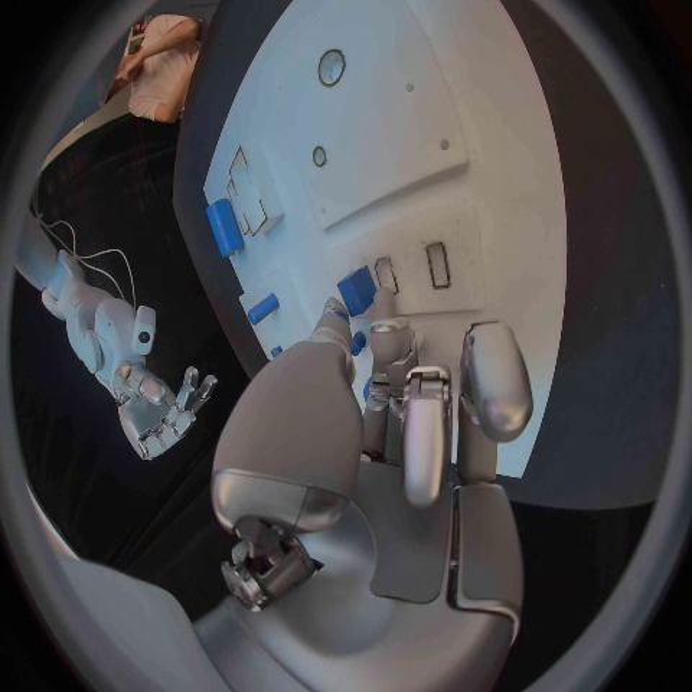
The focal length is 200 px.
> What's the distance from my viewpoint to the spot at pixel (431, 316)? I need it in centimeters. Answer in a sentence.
That's 13.3 cm.
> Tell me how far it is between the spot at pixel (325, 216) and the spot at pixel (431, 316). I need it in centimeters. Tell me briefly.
Just about 10.0 cm.
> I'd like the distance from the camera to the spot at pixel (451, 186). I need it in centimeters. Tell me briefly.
Approximately 8.4 cm.
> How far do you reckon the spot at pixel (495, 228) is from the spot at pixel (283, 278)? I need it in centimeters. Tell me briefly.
Straight line: 20.1 cm.
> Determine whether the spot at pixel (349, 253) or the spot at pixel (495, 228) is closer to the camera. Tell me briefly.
Looks like the spot at pixel (495, 228).
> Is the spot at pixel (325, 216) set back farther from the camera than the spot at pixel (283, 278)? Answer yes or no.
No.
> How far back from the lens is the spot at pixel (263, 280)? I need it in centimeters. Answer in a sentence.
Its depth is about 23.7 cm.
